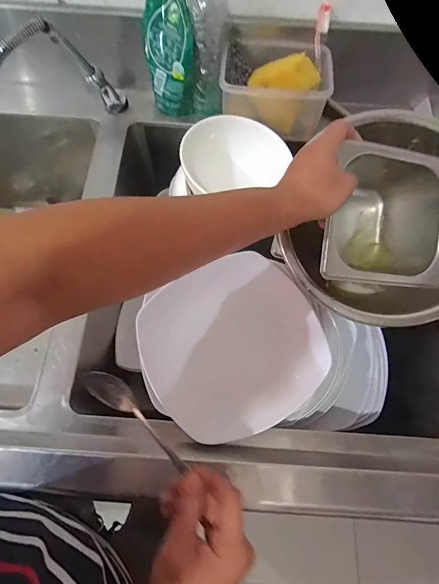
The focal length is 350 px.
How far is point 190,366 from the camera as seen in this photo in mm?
478

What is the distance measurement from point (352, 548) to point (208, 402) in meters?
1.118

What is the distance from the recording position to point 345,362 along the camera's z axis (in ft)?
1.655

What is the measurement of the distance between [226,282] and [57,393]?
0.270m

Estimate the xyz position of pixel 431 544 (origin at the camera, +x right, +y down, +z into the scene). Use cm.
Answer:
(77.7, 92.9, 127.5)

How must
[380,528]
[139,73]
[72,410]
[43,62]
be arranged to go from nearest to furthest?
[72,410], [43,62], [139,73], [380,528]

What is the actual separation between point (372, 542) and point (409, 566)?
0.136 metres

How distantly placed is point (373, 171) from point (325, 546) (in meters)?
1.263

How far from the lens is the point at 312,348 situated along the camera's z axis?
45.2 cm

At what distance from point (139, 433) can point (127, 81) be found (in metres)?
0.627

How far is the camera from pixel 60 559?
0.291 meters

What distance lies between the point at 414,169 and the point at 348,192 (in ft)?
0.614

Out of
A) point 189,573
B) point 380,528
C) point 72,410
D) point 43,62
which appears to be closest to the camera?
point 189,573

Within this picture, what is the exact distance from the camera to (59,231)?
23.4 cm

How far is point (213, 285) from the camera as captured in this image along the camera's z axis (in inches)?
19.97

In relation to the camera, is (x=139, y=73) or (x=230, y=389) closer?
(x=230, y=389)

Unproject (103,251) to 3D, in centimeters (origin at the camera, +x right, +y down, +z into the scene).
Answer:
(-8.5, -3.0, 25.4)

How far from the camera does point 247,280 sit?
0.505 meters

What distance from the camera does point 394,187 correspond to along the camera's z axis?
504mm

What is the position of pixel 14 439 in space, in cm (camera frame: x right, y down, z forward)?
(-24.8, 17.9, 41.9)

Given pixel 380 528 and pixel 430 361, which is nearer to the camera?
pixel 430 361

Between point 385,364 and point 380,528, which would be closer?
point 385,364

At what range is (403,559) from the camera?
1.289 metres
